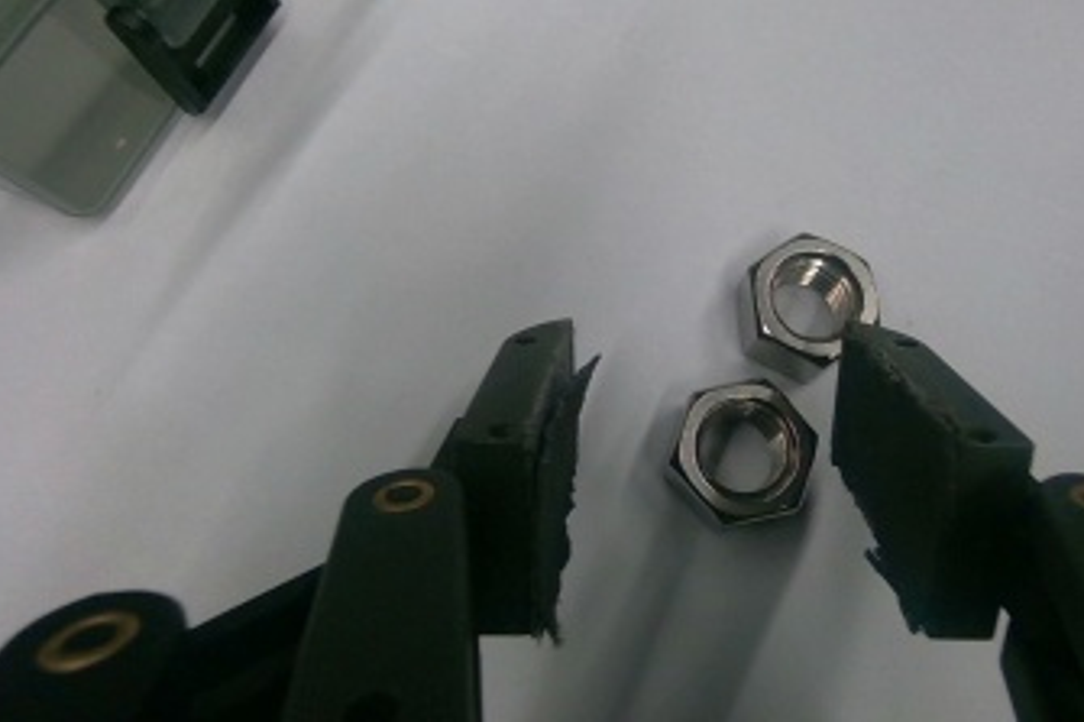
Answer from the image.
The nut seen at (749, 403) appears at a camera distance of 11.1 cm.
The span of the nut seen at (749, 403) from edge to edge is 2.0 cm.
